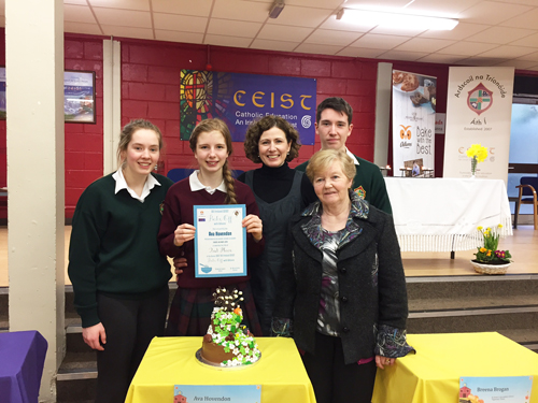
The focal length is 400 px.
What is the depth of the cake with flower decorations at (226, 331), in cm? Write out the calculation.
Edges: (223, 287), (223, 366)
True size: about 25.8 cm
Size in pixels = 366 - 287 = 79 px
Distance = focal length * true size / size in pixels = 400 * 25.8 / 79 = 130.6 cm
